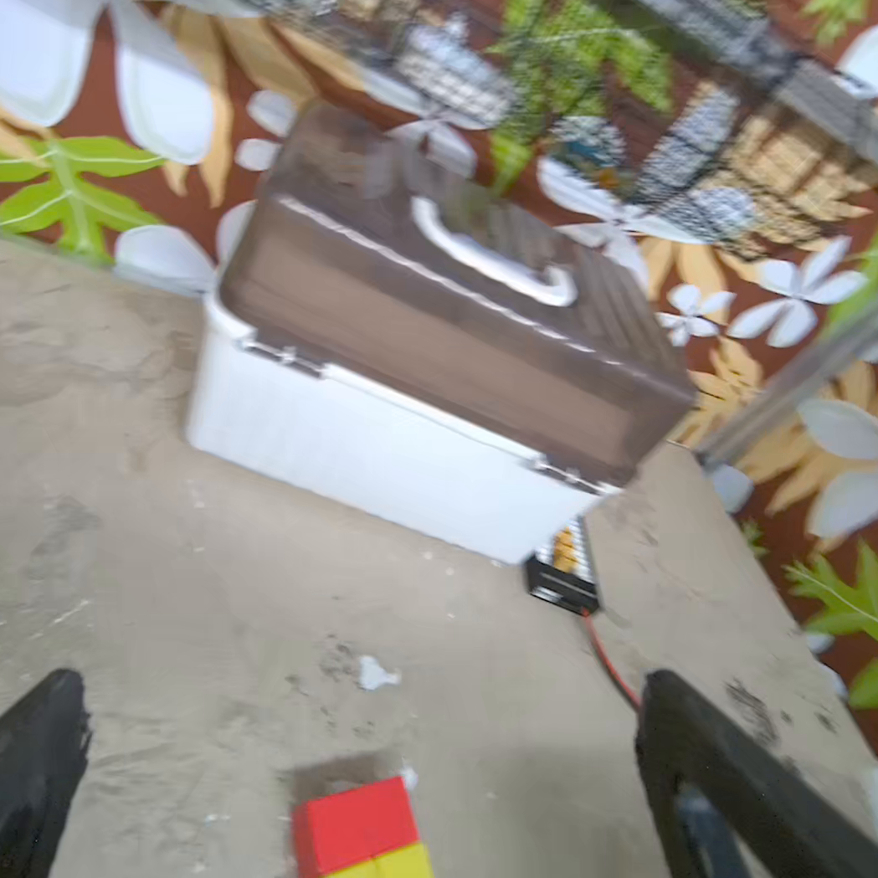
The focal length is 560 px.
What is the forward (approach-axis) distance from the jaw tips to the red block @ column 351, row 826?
10.5 cm

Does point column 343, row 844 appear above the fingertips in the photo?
no

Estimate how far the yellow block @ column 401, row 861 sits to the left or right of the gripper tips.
right by 2.3 cm

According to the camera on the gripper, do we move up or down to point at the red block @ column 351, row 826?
down

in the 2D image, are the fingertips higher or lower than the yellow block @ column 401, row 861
higher

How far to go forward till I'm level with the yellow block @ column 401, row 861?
9.7 cm

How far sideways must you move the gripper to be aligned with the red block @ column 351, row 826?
left by 0.3 cm

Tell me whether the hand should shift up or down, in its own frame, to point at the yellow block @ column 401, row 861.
down

